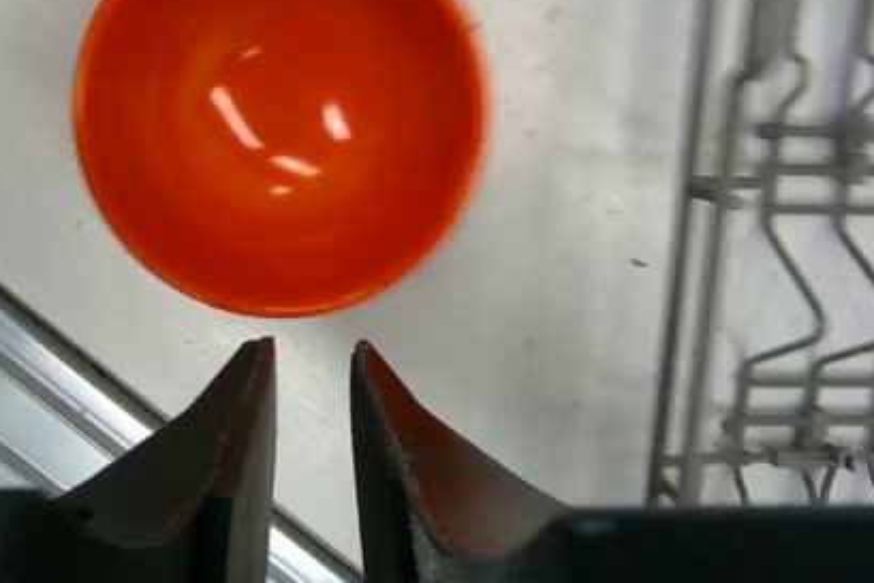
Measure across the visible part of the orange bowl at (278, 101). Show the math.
Real span ≈ 10.9 cm
Opposite edges: (73, 107), (484, 107)
Span in the image = 484 − 73 = 411 px
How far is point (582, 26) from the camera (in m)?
0.308
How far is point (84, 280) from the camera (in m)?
0.314
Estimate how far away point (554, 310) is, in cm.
32.6
